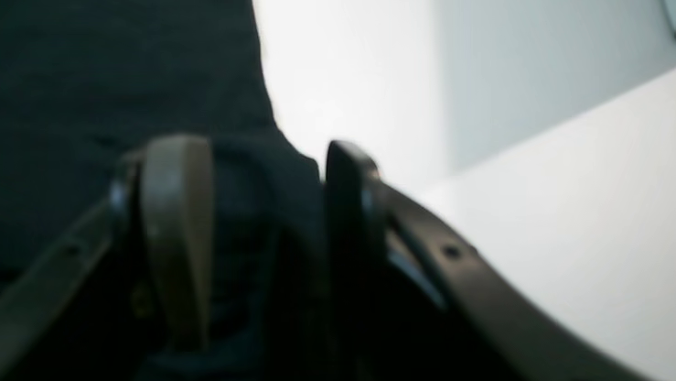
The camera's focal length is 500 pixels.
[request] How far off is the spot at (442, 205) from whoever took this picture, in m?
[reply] 0.212 meters
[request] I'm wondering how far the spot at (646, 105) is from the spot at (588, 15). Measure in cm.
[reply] 5.5 centimeters
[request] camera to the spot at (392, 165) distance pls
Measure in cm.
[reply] 21.3 centimeters
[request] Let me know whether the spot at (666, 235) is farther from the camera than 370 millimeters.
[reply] nope
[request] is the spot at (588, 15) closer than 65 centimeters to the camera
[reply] yep
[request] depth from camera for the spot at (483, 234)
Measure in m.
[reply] 0.213 meters
